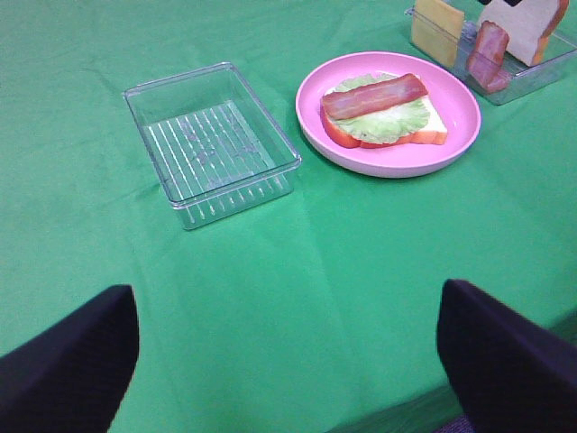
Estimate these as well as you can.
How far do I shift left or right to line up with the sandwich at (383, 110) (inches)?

Just about 4.7 in right.

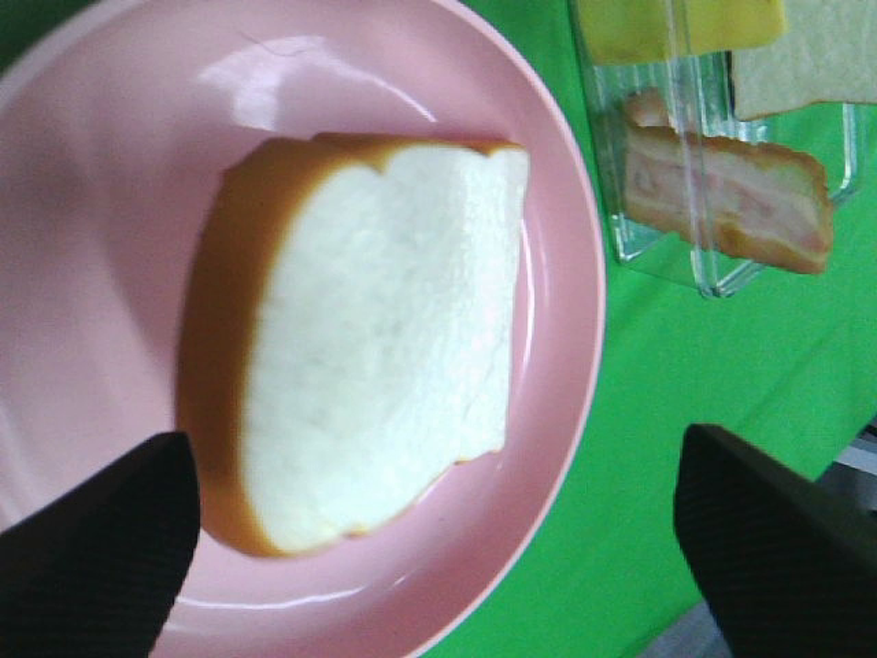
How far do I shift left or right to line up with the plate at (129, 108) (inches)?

Just about 2.8 in left.

